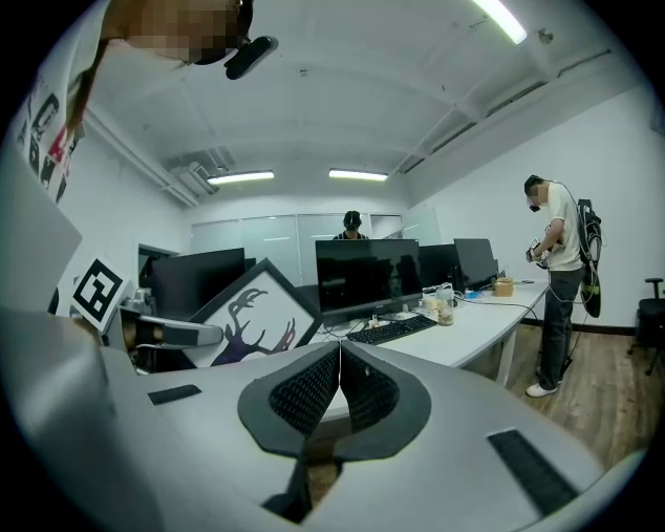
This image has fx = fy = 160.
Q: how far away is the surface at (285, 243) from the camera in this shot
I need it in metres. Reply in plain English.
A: Depth: 3.28 metres.
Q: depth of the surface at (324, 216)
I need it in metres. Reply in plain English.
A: Roughly 3.48 metres.
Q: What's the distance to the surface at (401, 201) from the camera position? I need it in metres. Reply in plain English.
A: Roughly 3.89 metres.
